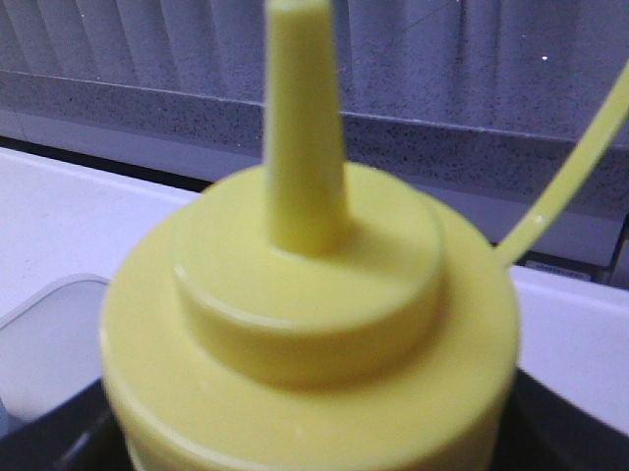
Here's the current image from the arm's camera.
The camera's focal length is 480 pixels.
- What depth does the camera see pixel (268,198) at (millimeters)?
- Looks like 63 mm.
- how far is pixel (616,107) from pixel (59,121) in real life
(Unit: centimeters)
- The distance is about 51.9 cm.
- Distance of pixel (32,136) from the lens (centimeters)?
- 54.7 cm.
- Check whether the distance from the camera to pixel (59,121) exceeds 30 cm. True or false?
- true
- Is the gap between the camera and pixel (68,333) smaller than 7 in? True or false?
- false
